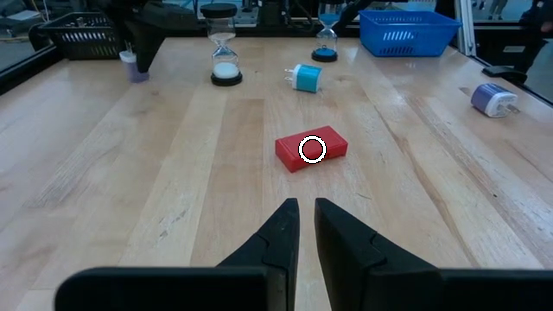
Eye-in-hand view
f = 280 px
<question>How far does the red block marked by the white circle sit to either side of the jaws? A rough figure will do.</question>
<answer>right: 0.02 m</answer>
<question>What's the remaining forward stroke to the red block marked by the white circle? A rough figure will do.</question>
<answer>0.15 m</answer>
